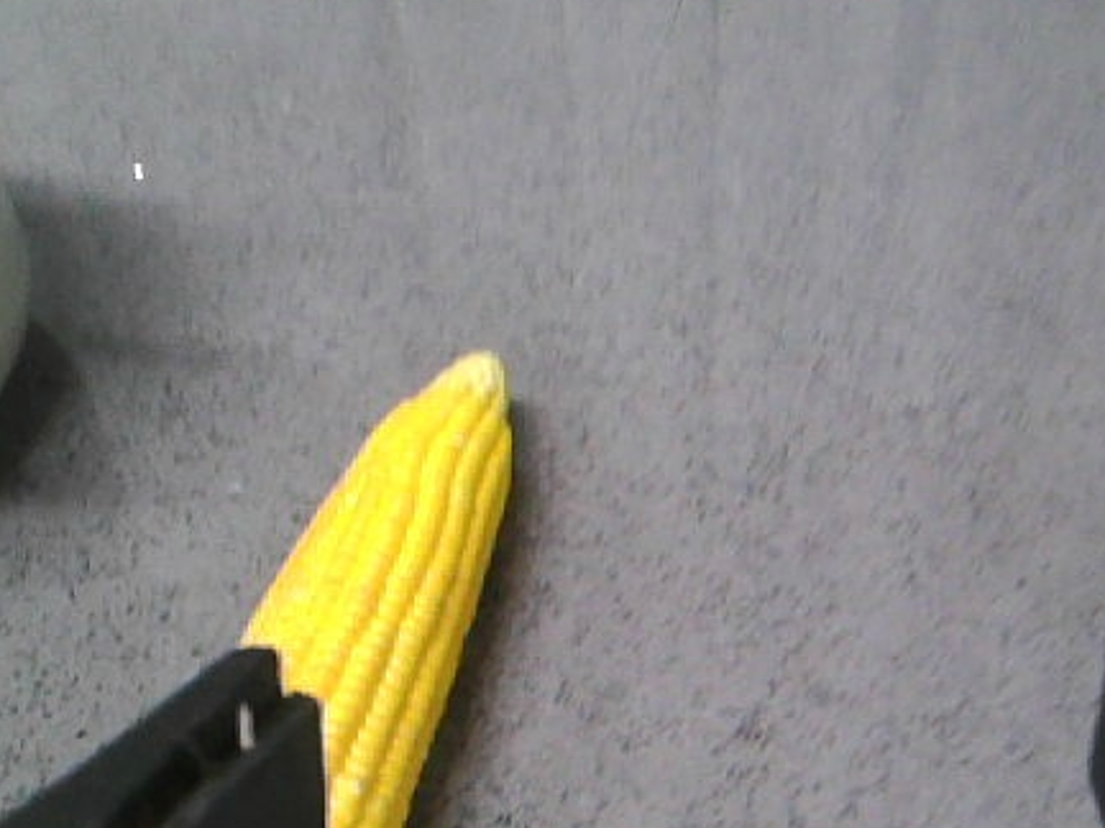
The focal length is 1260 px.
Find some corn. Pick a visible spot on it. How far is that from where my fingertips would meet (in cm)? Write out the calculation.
Where the fingertips would meet: pixel (710, 727), depth ≈ 11.7 cm
Corn: pixel (364, 617), depth ≈ 29.2 cm
Ahead = object depth − fingertip depth = 29.2 − 11.7 = 17.5 cm
Right of the fingertips ≈ -7.5 cm
Down from the fingertips ≈ 2.2 cm
Total distance = √(ahead² + right² + down²) = √(17.5² + (-7.5)² + 2.2²) = 19.2 cm
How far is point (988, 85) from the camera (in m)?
0.59
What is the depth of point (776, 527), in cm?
37.6
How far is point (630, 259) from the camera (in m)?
0.48
